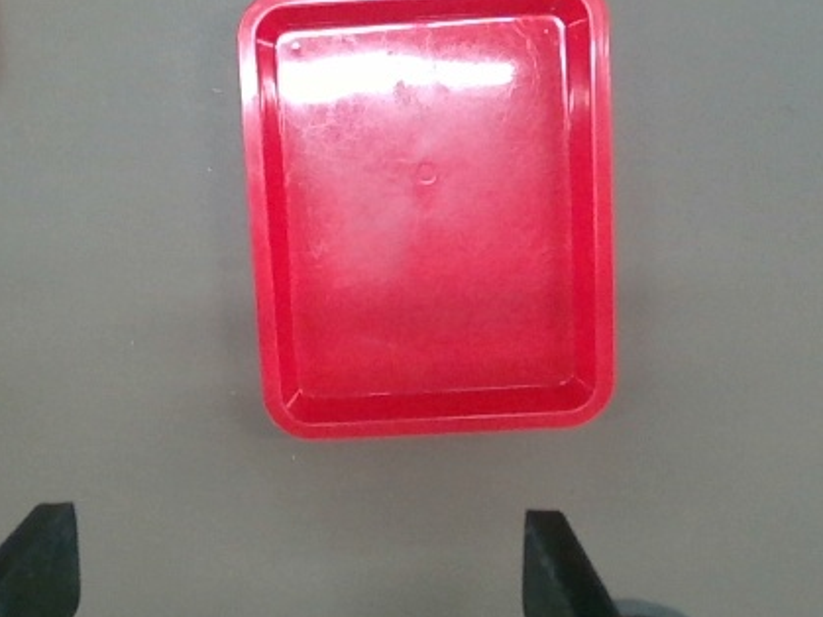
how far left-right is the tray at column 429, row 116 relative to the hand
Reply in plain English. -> Looks like 6.8 centimetres right.
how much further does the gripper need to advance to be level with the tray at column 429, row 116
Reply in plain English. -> Estimated 42.2 centimetres.
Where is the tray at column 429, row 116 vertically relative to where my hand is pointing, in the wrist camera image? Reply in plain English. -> Should be 11.0 centimetres up.
